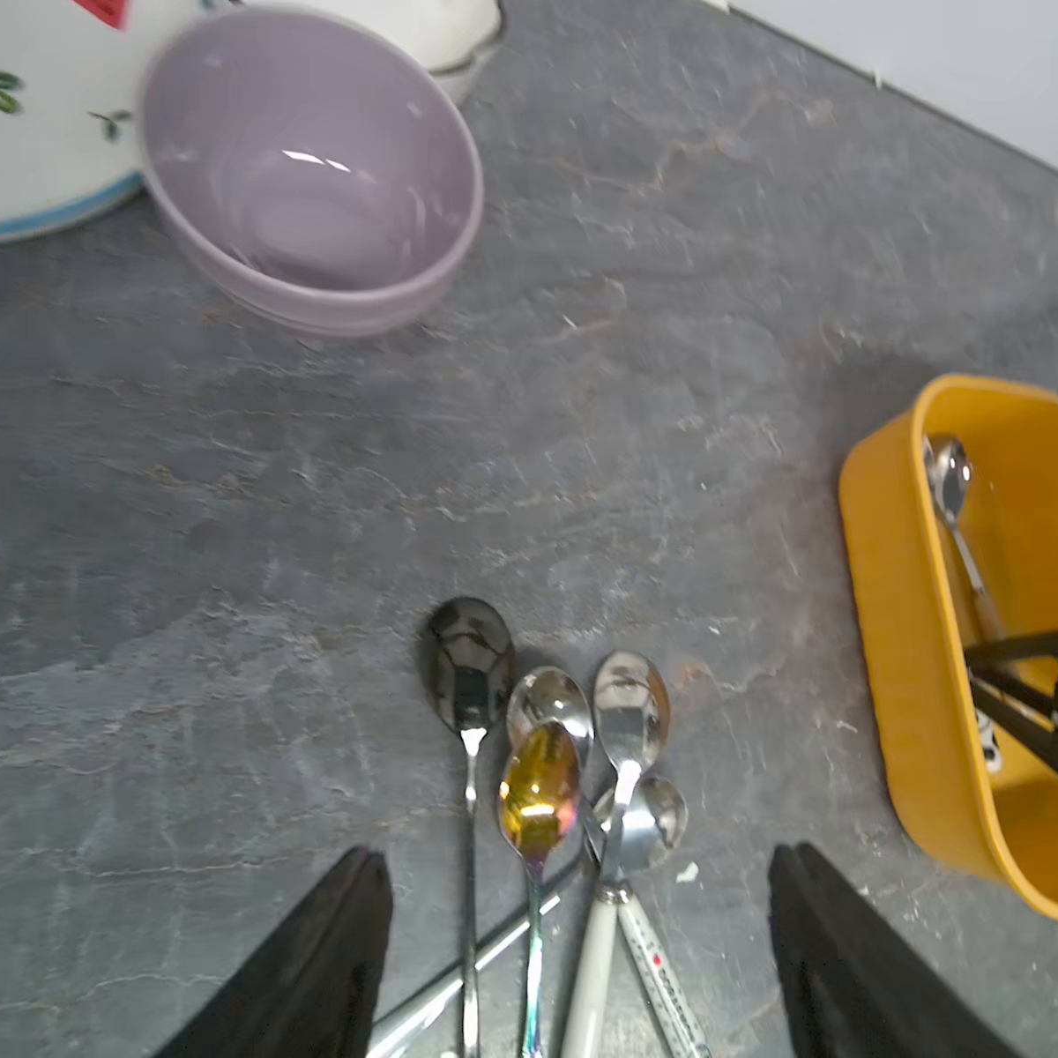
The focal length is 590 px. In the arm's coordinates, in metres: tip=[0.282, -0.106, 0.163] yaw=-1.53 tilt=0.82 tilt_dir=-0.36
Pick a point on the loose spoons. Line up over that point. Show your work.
Loose spoons: at (542, 796)
Spot straight below the gripper: (426, 776)
Gap right in the image: about 0.042 m
Gap up in the image: about -0.007 m
Image right, in the arm's axes = (cos(yaw), sin(yaw)) = (cos(-1.53), sin(-1.53)) = (0.041, -0.999)
Image up, in the arm's axes = (-sin(yaw), cos(yaw)) = (0.999, 0.041)
Move = gap right * image right + gap up * image up = 0.042 * (0.041, -0.999) + (-0.007) * (0.999, 0.041) = (-0.005, -0.042) m
New position = tip + move = (0.282, -0.106) + (-0.005, -0.042) = (0.277, -0.148) m
Length of the move = sqrt((-0.005)^2 + (-0.042)^2) = 0.042 m
Lined up before the move (within 0.02 m)? 0.042 >= 0.02, so no
